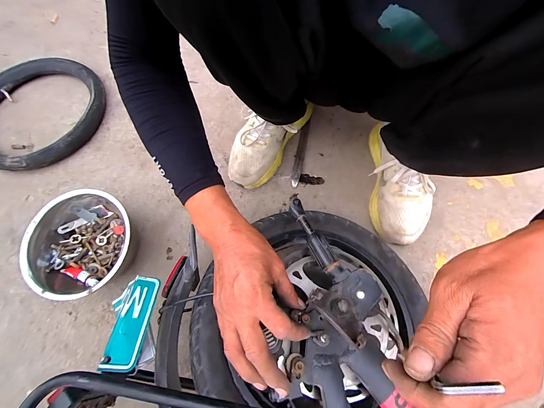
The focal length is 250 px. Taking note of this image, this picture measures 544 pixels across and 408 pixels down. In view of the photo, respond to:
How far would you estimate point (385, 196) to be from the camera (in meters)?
0.468

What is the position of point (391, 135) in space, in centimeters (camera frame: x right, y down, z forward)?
(19.5, -11.1, 41.0)

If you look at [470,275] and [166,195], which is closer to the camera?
[470,275]

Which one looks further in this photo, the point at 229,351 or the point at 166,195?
the point at 166,195

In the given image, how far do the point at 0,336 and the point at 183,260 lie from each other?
1.214ft

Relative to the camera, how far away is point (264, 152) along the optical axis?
496 millimetres

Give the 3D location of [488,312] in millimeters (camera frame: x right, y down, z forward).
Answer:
(130, 65, 151)

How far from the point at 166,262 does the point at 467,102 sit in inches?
19.88

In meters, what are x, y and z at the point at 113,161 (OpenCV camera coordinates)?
(-0.359, -0.096, 0.569)

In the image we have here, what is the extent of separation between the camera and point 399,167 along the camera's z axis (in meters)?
0.443

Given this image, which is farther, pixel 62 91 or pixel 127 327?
pixel 62 91

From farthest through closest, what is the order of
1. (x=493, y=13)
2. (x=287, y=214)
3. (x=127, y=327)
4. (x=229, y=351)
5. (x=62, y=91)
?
(x=62, y=91) → (x=287, y=214) → (x=127, y=327) → (x=229, y=351) → (x=493, y=13)

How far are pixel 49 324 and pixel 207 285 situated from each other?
1.094ft

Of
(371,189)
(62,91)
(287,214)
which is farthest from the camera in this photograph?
(62,91)

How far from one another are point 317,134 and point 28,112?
73.4cm

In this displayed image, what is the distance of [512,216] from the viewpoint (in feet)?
1.672

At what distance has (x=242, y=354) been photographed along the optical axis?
0.811ft

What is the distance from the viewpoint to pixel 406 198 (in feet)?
1.490

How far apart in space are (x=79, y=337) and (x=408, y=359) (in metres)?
0.520

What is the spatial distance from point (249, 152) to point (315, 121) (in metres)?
0.190

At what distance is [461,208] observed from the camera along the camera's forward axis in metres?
0.510

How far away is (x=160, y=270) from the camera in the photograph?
0.477 metres

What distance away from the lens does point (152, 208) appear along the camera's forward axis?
525 millimetres
